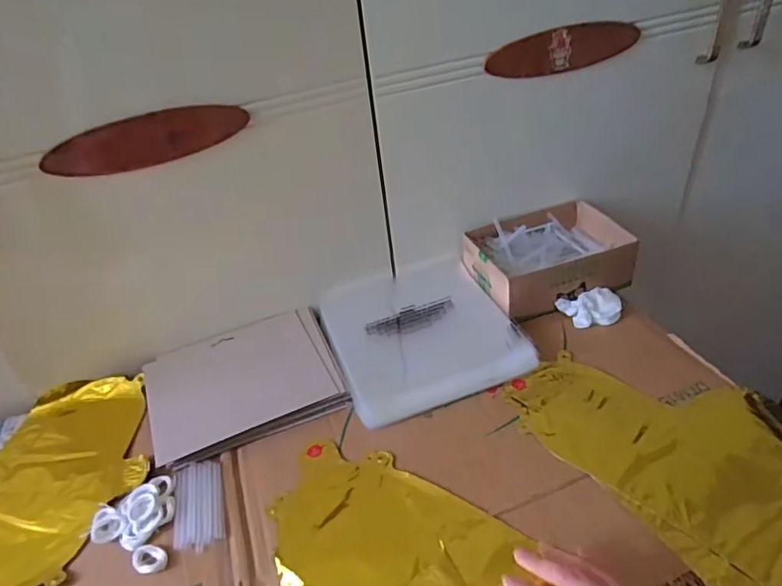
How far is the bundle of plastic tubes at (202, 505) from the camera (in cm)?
51.4
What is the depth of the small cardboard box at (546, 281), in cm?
70.9
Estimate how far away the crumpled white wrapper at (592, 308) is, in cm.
65.9
